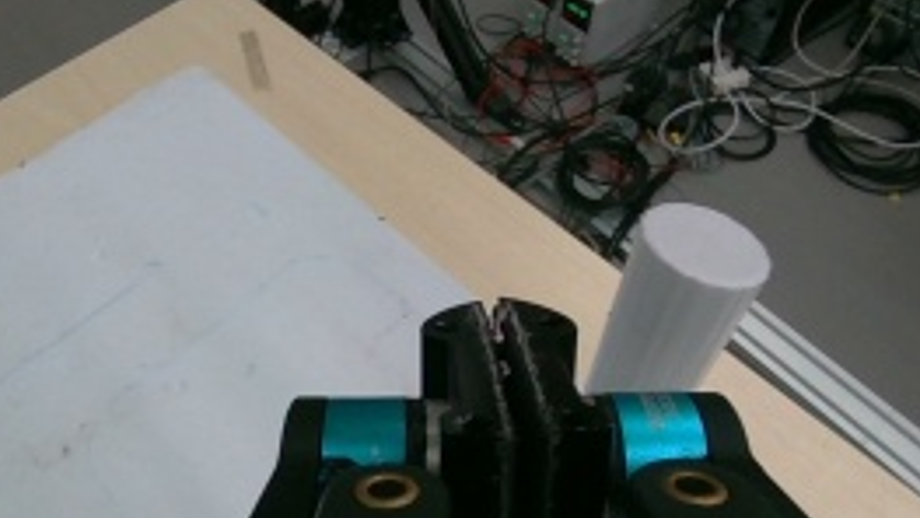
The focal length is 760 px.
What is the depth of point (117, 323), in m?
0.417
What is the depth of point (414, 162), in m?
0.486
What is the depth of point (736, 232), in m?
0.116
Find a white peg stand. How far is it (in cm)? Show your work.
Pixel: (697, 264)
Opposite edges: (621, 291), (734, 328)
Size in the image = √((734 - 621)² + (328 - 291)²) = 119 px
Real size ≈ 1.8 cm
Distance = focal length × real size / size in the image = 760 × 1.8 / 119 = 11.5 cm
